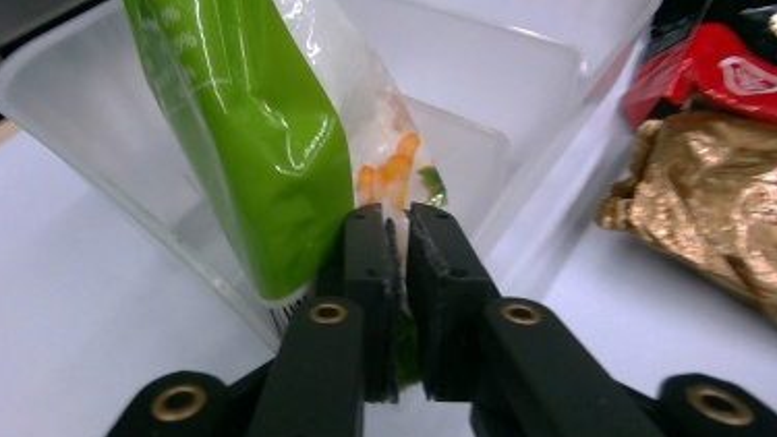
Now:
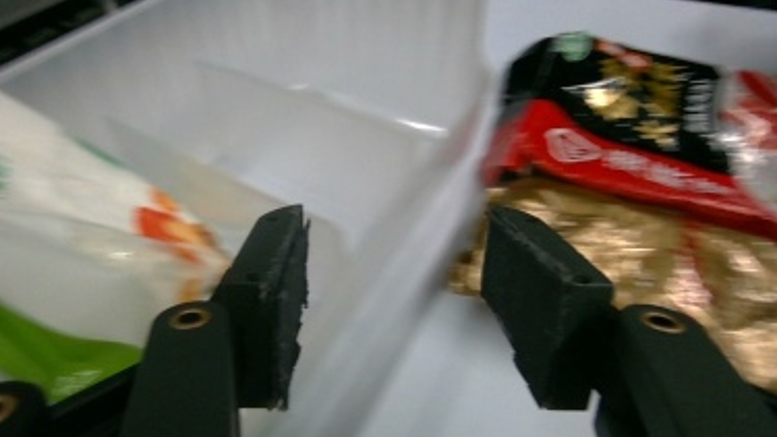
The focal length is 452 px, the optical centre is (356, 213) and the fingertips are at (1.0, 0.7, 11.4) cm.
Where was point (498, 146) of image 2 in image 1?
[646, 80]
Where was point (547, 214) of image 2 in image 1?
[719, 150]
